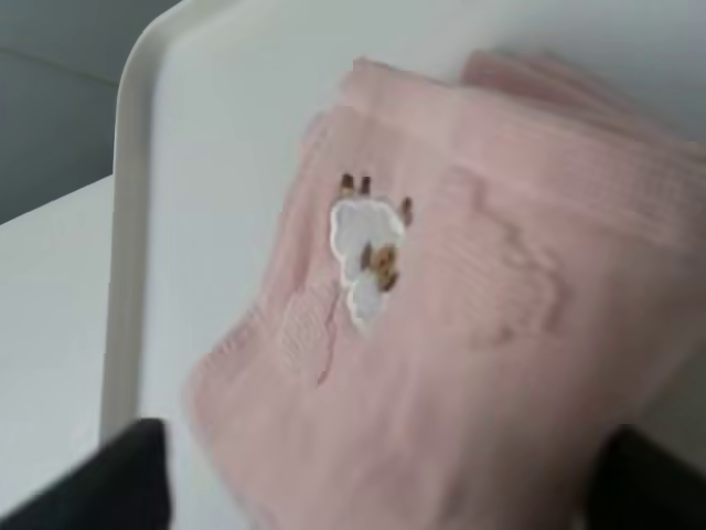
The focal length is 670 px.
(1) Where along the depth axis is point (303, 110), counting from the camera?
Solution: Roughly 21.5 centimetres
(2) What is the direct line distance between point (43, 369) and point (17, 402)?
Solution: Roughly 3.5 centimetres
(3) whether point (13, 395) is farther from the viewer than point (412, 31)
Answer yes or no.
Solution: Yes
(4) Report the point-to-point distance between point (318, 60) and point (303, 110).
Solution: Roughly 1.6 centimetres
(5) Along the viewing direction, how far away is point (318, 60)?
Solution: Roughly 21.2 centimetres
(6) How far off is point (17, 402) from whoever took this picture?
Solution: Roughly 35.8 centimetres
